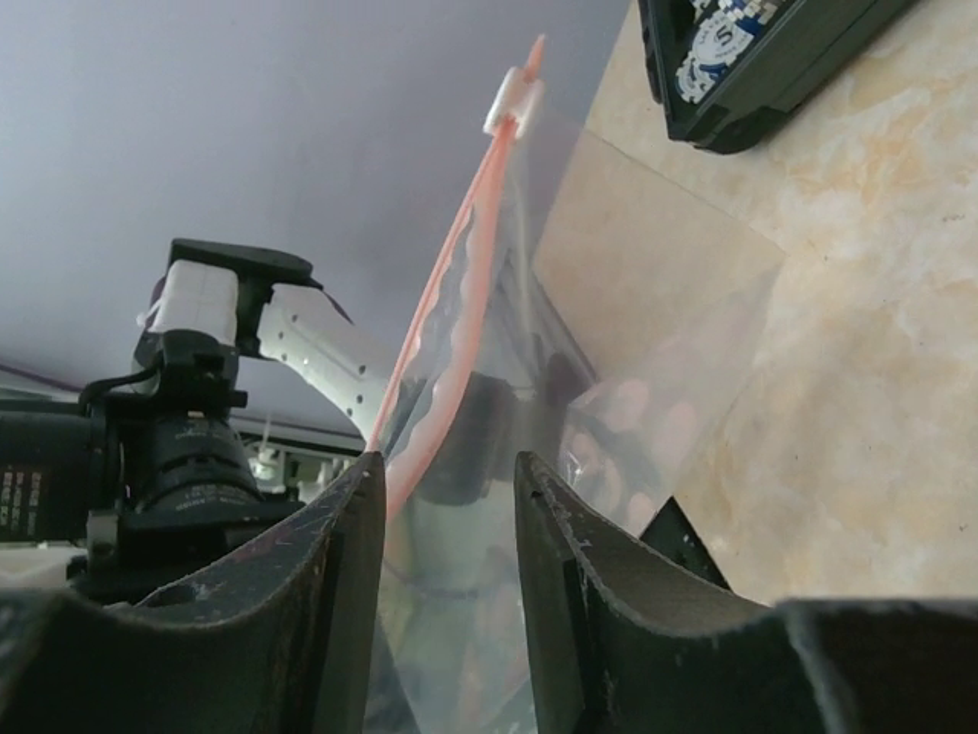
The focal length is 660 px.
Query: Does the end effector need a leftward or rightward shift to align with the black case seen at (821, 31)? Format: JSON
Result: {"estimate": "right"}
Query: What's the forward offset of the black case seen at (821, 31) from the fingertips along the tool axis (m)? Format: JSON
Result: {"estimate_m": 0.24}
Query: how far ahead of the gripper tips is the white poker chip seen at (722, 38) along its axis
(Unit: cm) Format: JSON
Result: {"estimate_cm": 28}
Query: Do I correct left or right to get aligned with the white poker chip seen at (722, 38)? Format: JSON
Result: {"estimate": "right"}
